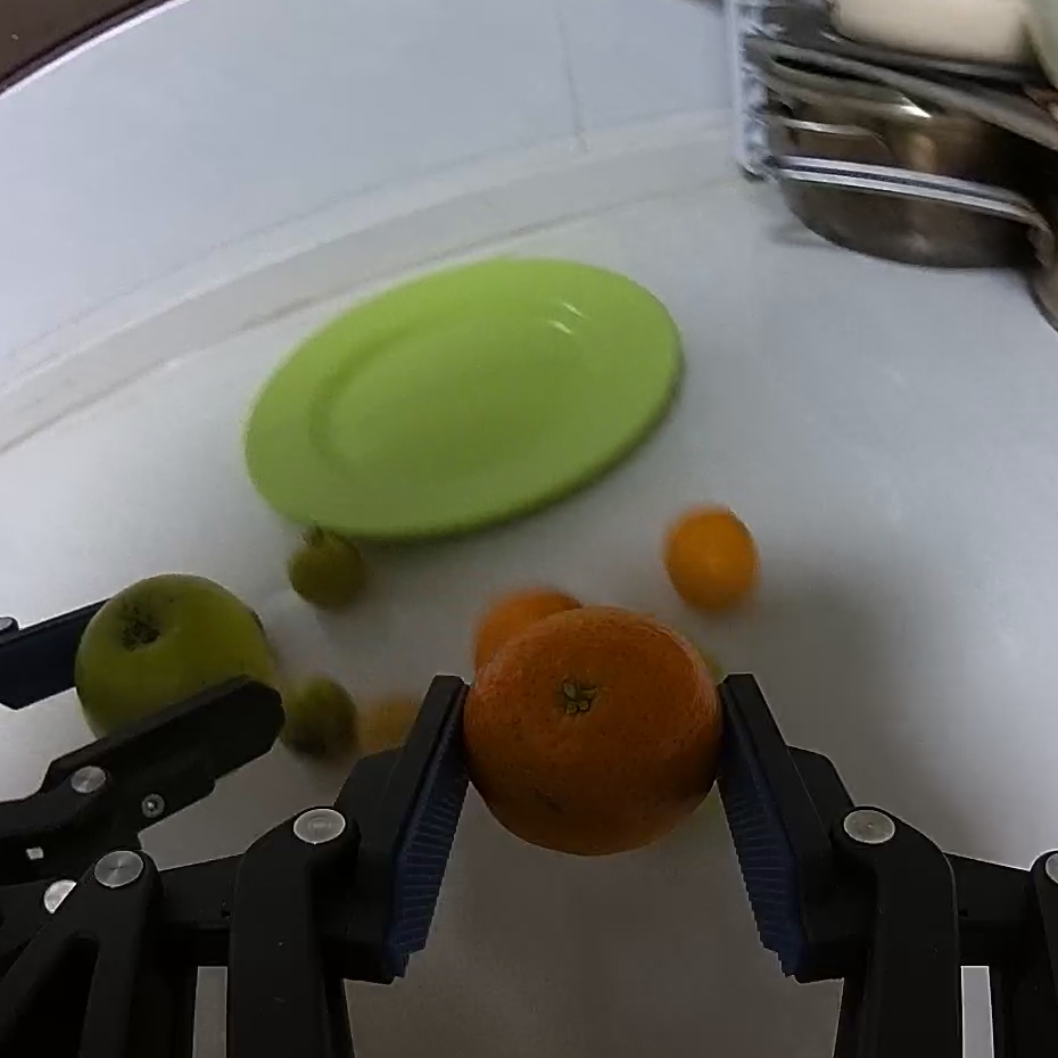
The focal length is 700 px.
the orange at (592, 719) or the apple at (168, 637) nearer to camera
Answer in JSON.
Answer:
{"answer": "orange"}
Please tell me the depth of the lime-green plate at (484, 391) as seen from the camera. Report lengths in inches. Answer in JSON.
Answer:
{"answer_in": 13.6}
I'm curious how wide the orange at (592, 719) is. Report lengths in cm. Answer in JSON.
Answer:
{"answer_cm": 3.9}
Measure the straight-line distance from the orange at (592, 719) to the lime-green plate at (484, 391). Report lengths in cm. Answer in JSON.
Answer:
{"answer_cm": 27.0}
